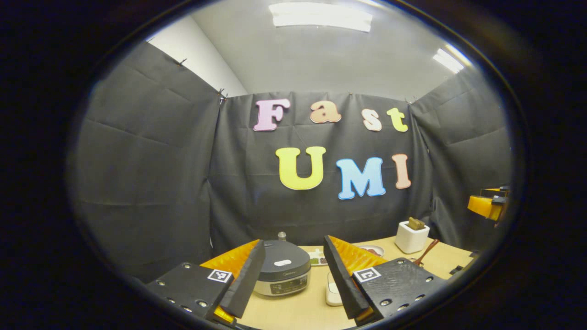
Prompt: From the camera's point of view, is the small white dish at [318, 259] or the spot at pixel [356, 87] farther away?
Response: That would be the spot at pixel [356, 87].

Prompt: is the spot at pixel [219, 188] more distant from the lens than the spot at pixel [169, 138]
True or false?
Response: True.

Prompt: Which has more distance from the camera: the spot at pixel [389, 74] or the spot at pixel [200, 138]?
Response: The spot at pixel [389, 74] is the more distant one.

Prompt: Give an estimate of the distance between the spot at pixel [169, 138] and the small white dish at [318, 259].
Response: Around 116.0 cm.

